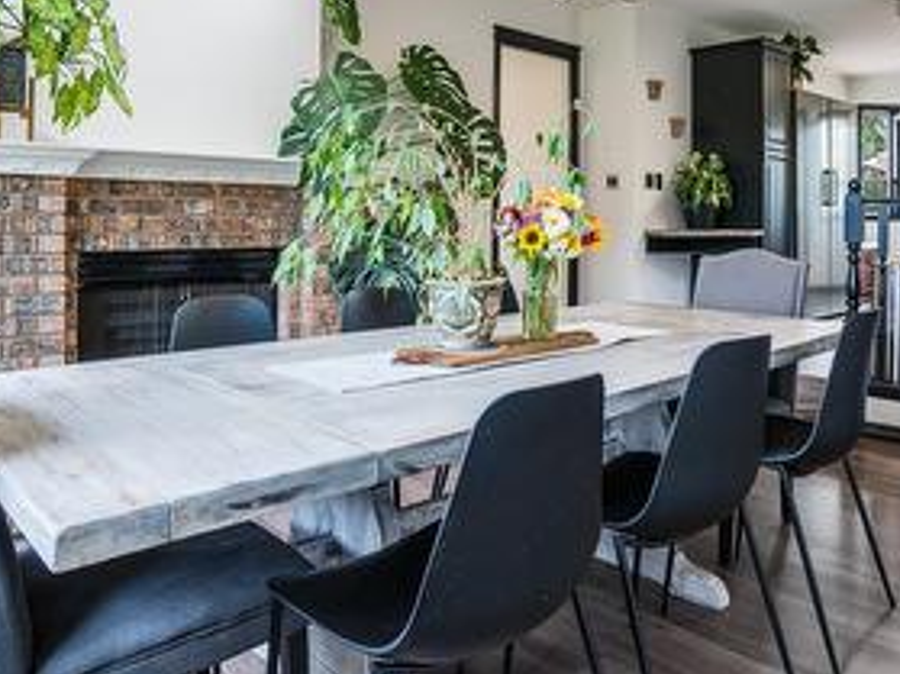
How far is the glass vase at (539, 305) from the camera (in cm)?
232.0
